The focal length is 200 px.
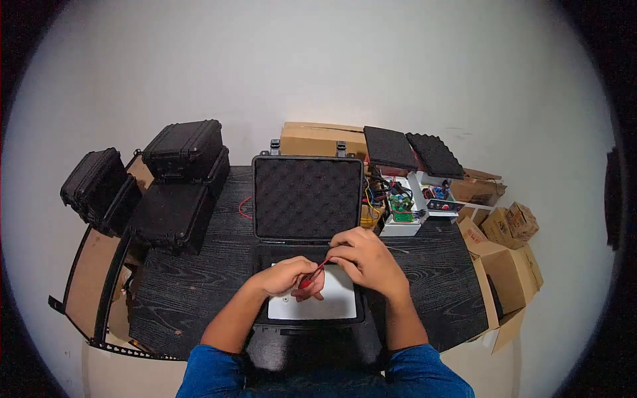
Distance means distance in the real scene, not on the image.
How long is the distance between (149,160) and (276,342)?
0.68 meters

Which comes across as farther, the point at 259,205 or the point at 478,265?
the point at 478,265

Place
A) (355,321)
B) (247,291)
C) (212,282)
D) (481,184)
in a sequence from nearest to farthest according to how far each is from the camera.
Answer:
1. (247,291)
2. (355,321)
3. (212,282)
4. (481,184)

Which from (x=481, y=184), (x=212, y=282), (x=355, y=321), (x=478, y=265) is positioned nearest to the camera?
(x=355, y=321)

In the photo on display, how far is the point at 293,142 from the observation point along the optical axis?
103.3 centimetres

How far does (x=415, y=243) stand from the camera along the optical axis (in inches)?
24.88

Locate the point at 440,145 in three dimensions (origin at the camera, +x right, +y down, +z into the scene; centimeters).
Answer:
(56.3, -22.9, 72.7)

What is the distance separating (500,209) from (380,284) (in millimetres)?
1969

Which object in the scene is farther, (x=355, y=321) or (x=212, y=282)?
(x=212, y=282)

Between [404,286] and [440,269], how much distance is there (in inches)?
15.06

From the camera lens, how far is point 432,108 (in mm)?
1918

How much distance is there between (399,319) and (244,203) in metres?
0.61

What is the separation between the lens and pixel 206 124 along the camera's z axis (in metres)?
0.63

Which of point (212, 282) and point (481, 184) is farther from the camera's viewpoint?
point (481, 184)

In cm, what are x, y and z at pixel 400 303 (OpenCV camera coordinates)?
(16.8, 19.5, 31.5)

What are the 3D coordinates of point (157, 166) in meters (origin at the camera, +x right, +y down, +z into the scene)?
(-0.521, -0.111, 0.545)

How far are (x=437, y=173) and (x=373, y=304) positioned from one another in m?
0.52

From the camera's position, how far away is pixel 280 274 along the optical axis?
313 millimetres

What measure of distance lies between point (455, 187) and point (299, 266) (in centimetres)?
151.0

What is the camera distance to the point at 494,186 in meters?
1.32

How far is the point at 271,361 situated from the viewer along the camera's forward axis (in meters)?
0.39

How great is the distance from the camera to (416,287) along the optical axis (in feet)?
1.75

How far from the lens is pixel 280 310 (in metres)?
0.42
